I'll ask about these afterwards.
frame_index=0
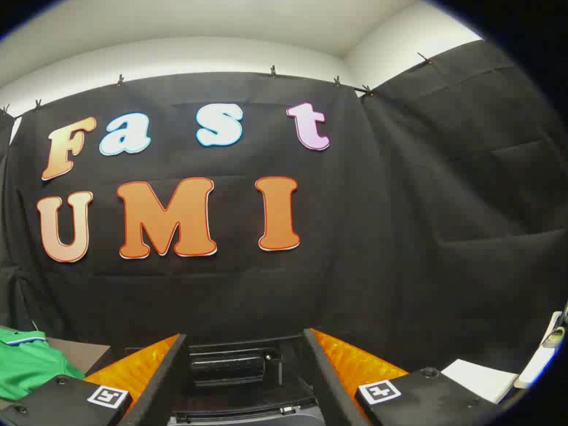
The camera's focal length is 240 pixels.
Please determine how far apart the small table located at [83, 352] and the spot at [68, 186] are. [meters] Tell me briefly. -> Roughly 0.814 m in a straight line.
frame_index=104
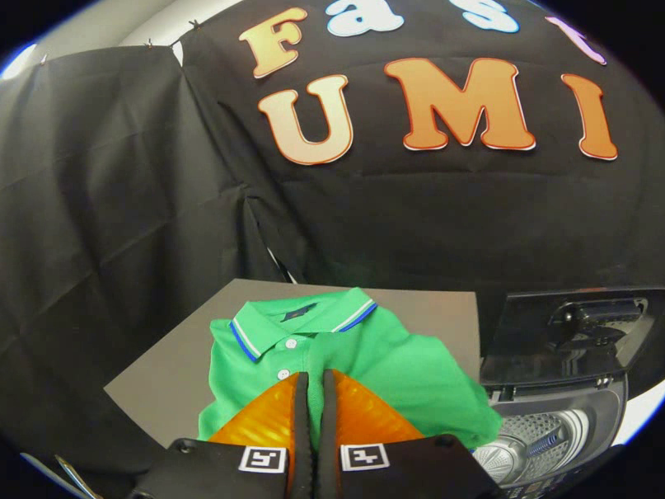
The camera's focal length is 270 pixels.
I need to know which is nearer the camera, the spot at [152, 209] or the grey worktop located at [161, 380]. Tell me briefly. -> Should be the grey worktop located at [161, 380].
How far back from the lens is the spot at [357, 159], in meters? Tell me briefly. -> It's about 0.766 m away.
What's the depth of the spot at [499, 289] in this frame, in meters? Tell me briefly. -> Around 0.776 m.
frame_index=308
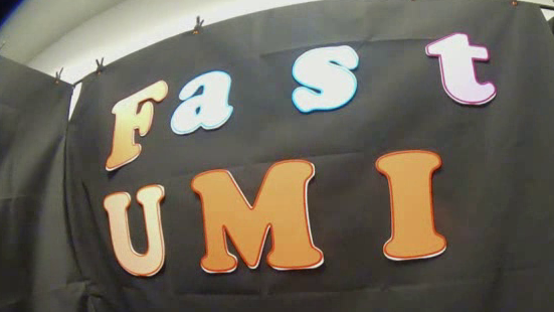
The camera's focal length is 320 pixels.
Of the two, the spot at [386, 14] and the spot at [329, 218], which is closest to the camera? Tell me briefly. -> Going with the spot at [329, 218].
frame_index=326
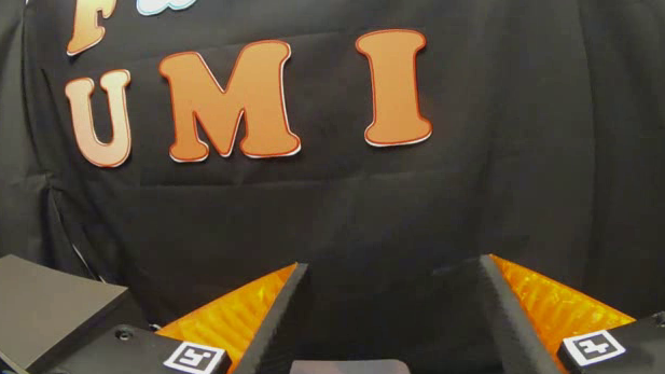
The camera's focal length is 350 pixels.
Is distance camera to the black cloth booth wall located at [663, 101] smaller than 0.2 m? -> No.
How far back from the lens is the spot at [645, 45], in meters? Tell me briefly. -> Depth: 0.560 m.
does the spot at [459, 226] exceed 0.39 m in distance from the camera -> Yes.
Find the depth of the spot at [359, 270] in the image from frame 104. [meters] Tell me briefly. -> I'd say 0.997 m.
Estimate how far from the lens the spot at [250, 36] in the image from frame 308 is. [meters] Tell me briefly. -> 1.126 m from the camera.
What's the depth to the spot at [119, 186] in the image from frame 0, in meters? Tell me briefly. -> It's about 0.755 m away.
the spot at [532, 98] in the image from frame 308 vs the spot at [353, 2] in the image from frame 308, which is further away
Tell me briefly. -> the spot at [353, 2] in the image from frame 308
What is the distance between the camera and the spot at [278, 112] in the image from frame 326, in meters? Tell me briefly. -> 0.868 m from the camera.
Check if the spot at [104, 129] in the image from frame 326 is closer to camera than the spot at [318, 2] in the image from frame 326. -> No.
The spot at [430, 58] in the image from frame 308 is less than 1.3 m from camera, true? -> Yes.
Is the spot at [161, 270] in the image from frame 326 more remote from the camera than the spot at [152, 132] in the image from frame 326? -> Yes.
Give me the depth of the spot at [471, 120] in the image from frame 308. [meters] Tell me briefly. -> It's 0.817 m away.
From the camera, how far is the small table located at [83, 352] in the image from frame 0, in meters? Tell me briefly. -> I'd estimate 0.245 m.
